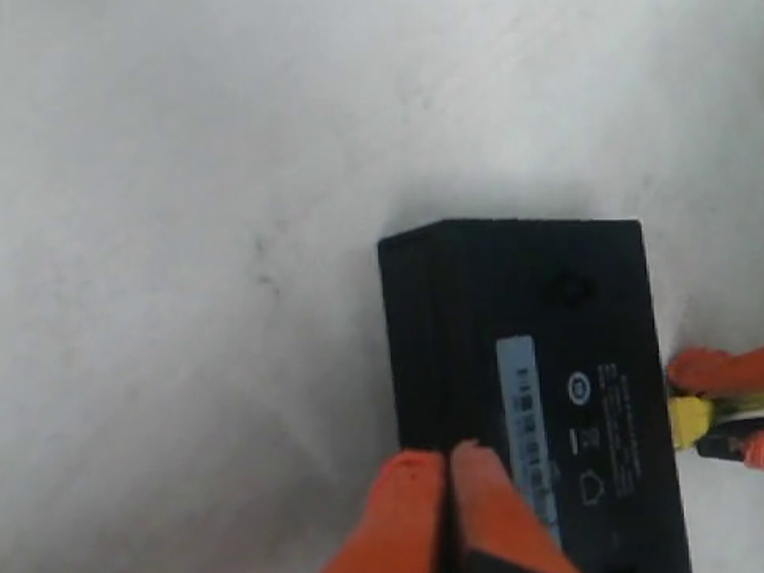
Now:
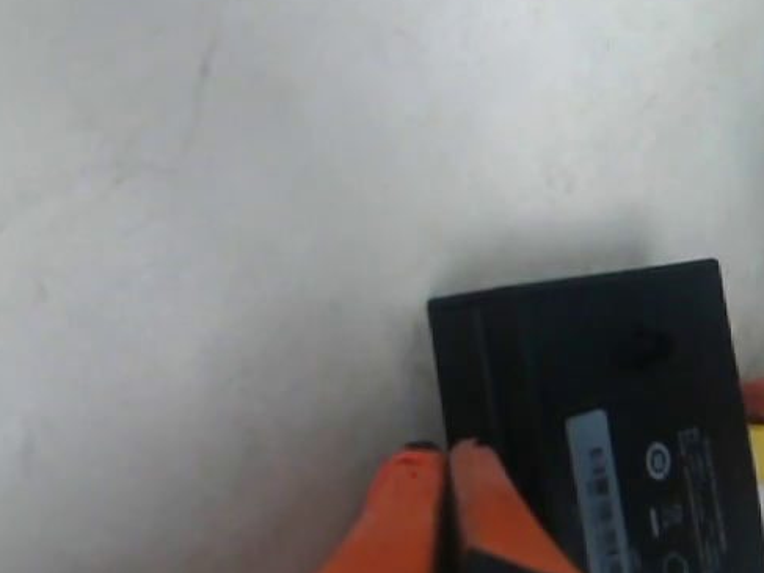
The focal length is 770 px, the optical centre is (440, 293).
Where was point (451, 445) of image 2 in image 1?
on the gripper
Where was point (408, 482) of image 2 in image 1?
on the gripper
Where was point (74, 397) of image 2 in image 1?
out of view
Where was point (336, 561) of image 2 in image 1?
on the gripper
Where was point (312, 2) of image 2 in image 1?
out of view
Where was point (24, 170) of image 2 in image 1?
out of view
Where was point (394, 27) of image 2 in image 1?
out of view
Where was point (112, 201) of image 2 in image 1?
out of view
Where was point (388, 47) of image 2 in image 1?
out of view
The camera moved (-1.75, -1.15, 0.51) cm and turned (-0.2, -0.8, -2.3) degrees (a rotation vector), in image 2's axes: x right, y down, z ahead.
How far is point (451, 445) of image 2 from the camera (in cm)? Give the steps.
In image 1: it moves with the camera, so can't triangulate
Estimated depth ≈ 12.6 cm
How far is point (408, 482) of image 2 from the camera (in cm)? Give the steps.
In image 1: it moves with the camera, so can't triangulate
Estimated depth ≈ 10.0 cm
